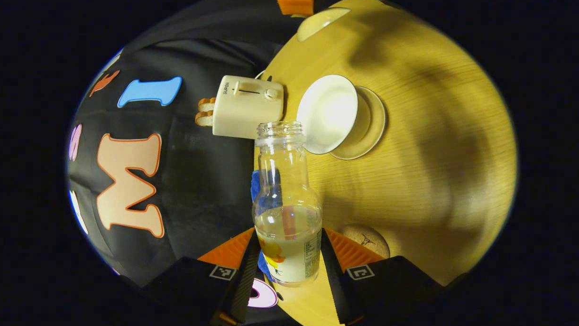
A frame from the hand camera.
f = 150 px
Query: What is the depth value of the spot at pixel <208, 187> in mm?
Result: Approximately 419 mm.
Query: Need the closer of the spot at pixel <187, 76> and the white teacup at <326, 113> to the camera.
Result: The white teacup at <326, 113> is the nearer one.
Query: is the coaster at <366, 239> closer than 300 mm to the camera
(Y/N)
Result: Y
